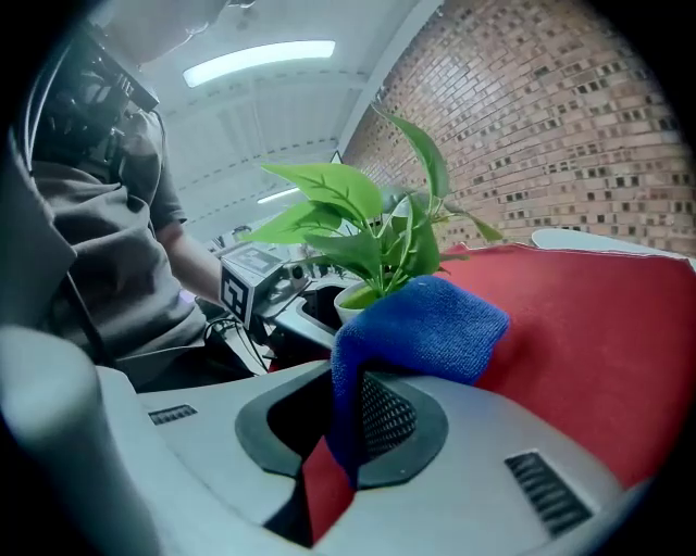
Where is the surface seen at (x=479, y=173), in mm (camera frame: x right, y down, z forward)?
(1152, -897, 1029)

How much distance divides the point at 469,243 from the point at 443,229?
0.36 meters

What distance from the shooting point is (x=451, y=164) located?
1227mm

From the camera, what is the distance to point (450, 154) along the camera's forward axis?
118.4 cm

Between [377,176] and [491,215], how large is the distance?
1.87 metres

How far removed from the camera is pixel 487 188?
3.356 feet

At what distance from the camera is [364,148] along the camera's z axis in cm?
237.6

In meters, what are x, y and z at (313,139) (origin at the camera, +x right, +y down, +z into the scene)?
(-0.676, -3.171, 3.084)

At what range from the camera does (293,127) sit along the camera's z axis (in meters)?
2.48

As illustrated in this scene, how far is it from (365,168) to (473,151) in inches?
79.02

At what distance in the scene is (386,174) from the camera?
7.166 ft

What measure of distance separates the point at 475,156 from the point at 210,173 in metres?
4.59

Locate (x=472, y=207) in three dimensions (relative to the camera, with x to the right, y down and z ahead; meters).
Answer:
(1.197, -0.656, 1.238)

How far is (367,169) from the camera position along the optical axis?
102.70 inches

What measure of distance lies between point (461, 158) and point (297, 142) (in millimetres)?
3440

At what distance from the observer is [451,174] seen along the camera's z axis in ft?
4.20

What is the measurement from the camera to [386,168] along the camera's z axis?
7.028 feet
